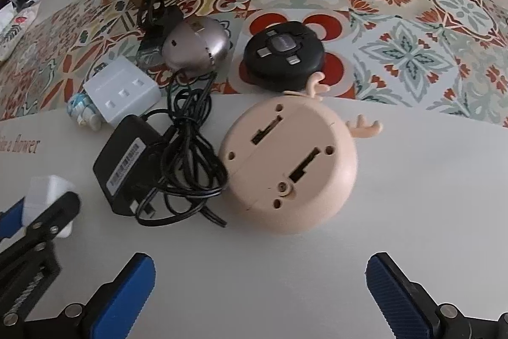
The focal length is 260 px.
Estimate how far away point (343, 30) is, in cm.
17.5
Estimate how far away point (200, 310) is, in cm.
13.9
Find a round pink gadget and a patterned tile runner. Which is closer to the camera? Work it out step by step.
Round pink gadget: at (287, 156), depth: about 11.7 cm
Patterned tile runner: at (414, 30), depth: about 16.5 cm
Compare the depths: 11.7 < 16.5
Answer: round pink gadget
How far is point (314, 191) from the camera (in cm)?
11.0
